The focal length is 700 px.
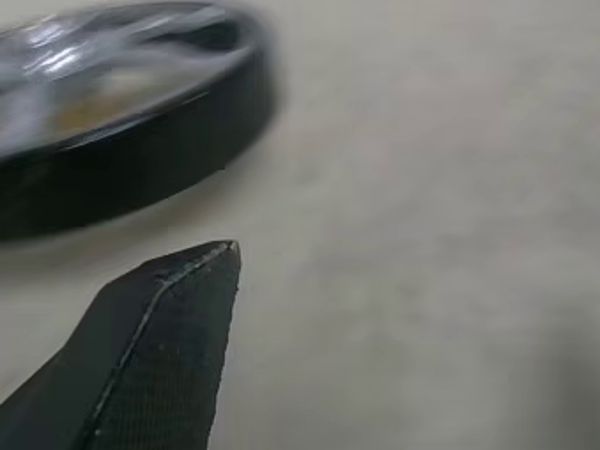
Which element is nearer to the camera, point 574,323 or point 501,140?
point 574,323

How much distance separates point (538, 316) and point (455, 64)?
89 millimetres

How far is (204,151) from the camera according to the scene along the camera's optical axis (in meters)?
0.136

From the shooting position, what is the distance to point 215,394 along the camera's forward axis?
0.094 metres

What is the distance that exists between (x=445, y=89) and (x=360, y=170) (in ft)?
0.135

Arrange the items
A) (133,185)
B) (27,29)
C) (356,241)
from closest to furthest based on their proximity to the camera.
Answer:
(133,185) → (356,241) → (27,29)

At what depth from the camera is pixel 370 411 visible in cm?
12.5

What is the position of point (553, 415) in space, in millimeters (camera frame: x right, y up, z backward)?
(46, -34, -122)

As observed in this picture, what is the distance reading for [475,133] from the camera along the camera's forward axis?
0.177m

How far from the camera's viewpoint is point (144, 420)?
0.234 ft

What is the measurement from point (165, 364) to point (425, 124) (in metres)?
0.120

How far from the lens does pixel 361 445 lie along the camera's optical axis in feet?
0.395

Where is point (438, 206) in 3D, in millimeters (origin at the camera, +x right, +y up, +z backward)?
(32, 4, -159)

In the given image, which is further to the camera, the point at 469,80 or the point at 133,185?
the point at 469,80

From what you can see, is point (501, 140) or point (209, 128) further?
point (501, 140)

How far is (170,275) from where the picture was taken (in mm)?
84

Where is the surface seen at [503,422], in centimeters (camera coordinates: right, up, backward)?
(3.6, -3.5, -12.2)

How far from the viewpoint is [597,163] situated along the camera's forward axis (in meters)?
0.166

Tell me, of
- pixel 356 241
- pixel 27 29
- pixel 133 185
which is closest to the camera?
pixel 133 185

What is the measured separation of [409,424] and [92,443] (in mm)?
73

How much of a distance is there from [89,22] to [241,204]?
0.203 ft

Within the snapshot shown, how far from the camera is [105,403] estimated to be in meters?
0.065

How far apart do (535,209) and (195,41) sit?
89mm
